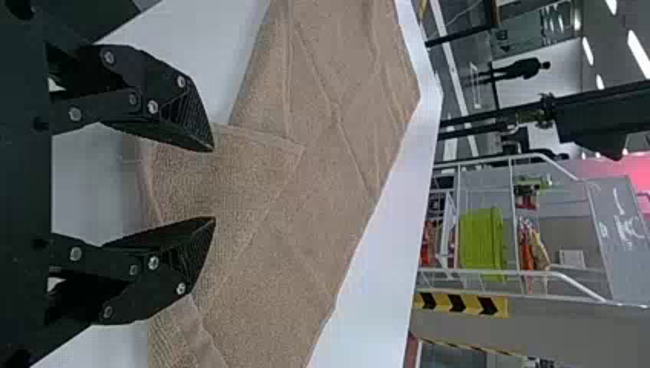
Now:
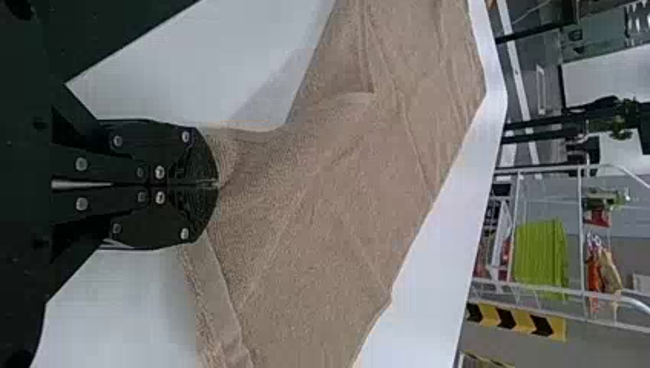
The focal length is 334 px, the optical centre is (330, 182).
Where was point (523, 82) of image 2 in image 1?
[459, 78]
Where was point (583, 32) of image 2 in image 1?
[508, 32]
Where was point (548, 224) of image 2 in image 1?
[486, 212]
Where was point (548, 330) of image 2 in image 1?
[493, 309]
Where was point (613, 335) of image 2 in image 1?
[546, 305]
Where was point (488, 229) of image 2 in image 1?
[435, 220]
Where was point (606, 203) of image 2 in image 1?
[533, 188]
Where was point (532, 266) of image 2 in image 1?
[475, 252]
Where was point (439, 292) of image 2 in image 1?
[386, 290]
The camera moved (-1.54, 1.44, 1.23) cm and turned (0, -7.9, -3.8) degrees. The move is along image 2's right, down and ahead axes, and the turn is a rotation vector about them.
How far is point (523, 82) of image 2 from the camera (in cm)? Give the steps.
Match in image 1: (459, 78)
Lens distortion: small
Corrected for the turn = (459, 78) rotated by (0, 7.9, 3.8) degrees = (523, 82)
Disparity in x = 523 - 523 = 0 px, too small to triangulate
Depth ≈ 577.8 cm
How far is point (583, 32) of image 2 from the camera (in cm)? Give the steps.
Match in image 1: (508, 32)
Lens distortion: small
Corrected for the turn = (508, 32) rotated by (0, 7.9, 3.8) degrees = (583, 33)
Disparity in y = 33 - 32 = 1 px, too small to triangulate
Depth ≈ 953.4 cm
